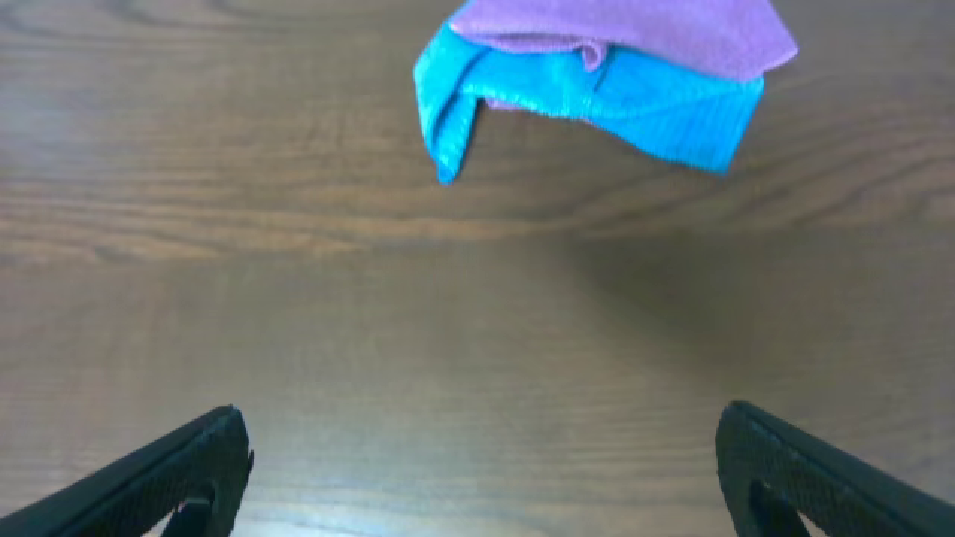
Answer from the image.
TCP vertical move in camera frame for the cloth near [724, 38] = up
the cloth near [724, 38] offset from gripper (L/R) (meters; use signs: + is right) = +0.156
the cloth near [724, 38] along-axis offset from the fingertips (meters) = 0.262
